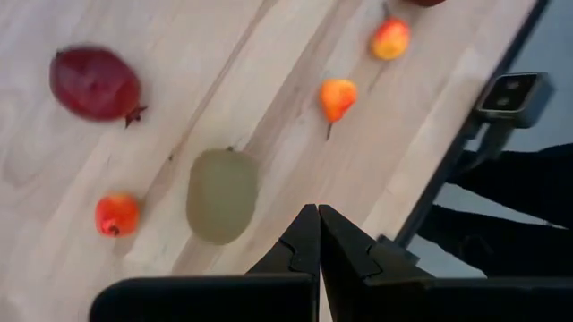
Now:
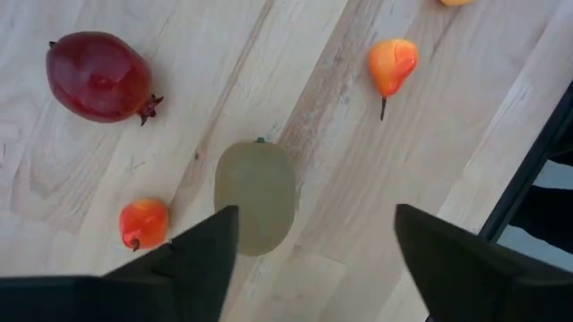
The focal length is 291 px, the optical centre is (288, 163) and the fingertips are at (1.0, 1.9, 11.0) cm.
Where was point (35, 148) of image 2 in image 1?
[14, 139]
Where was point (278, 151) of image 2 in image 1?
[246, 159]
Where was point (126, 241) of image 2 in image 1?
[104, 229]
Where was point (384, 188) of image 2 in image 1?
[327, 194]
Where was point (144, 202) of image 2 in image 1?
[120, 195]
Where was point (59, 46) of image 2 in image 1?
[65, 56]
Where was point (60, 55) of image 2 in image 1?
[66, 63]
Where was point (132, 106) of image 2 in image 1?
[123, 111]
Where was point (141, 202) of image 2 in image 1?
[117, 195]
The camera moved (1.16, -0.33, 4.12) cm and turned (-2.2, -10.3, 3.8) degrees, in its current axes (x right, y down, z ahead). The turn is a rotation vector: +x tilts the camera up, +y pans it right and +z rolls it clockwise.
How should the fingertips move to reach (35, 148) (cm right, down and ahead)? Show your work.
Match in image 1: (14, 139)
Lens distortion: small
Without the rotation = (14, 139) rotated by (2.2, 10.3, -3.8) degrees = (98, 146)
Disparity in x = 98 − 35 = 63 px
Pixels from centre = 98 − 288 = -190 px
Depth = (focal length × move right − pixels from centre × move ahead) ÷ disparity = (291 × 1.16 − (-190) × 4.12) ÷ 63 = (337.56 − (-782.8)) ÷ 63 = 1120.36 ÷ 63 = 17.8 cm
Right of the camera ≈ -15.7 cm
Down from the camera ≈ -1.0 cm
From the fingertips = (right, down, depth) − fingertips = (-15.7, -1.0, 17.8) − (1.0, 1.9, 11.0) = (-16.7, -2.9, 6.8) cm
If I closed now, would that point be between the fingertips? no
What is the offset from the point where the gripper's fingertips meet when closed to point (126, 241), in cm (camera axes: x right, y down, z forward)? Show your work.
Match in image 1: (104, 229)
Lens distortion: small
Without the rotation = (104, 229) rotated by (2.2, 10.3, -3.8) degrees = (175, 221)
Disparity in x = 175 − 126 = 49 px
Pixels from centre = 175 − 288 = -113 px
Depth = (focal length × move right − pixels from centre × move ahead) ÷ disparity = (291 × 1.16 − (-113) × 4.12) ÷ 49 = (337.56 − (-465.56)) ÷ 49 = 803.12 ÷ 49 = 16.4 cm
Right of the camera = (x − centre x) × depth ÷ focal length = (126 − 288) × 16.4 ÷ 291 = -9.1 cm
Down from the camera = (y − centre y) × depth ÷ focal length = (241 − 163) × 16.4 ÷ 291 = 4.4 cm
From the fingertips = (right, down, depth) − fingertips = (-9.1, 4.4, 16.4) − (1.0, 1.9, 11.0) = (-10.1, 2.5, 5.4) cm
If I closed now, would that point be between the fingertips? no
